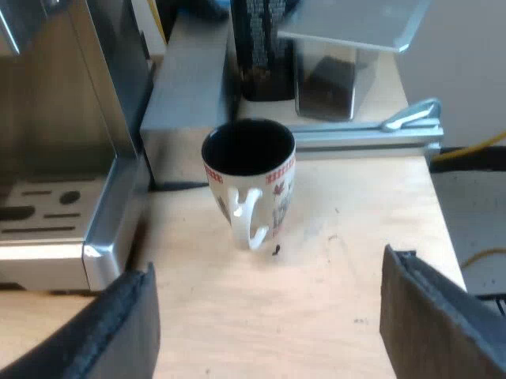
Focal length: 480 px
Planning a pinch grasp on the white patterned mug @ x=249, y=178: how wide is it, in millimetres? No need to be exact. about 75 millimetres
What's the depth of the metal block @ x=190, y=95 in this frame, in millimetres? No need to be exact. about 528 millimetres
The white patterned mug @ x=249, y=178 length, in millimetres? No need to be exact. about 120 millimetres
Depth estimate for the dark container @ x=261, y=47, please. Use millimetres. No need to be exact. about 590 millimetres
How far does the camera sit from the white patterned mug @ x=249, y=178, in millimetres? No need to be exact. about 395 millimetres
